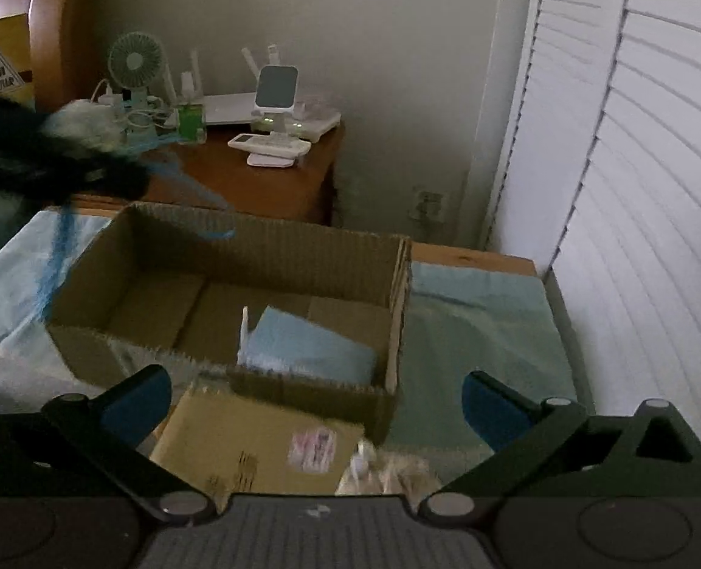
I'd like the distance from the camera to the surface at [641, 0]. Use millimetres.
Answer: 252mm.
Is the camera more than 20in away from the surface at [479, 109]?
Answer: Yep.
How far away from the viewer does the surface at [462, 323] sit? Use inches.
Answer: 14in.
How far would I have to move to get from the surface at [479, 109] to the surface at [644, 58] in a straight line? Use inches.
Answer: 23in.
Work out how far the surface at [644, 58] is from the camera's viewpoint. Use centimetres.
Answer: 26cm.
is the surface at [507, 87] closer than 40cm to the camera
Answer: Nope.
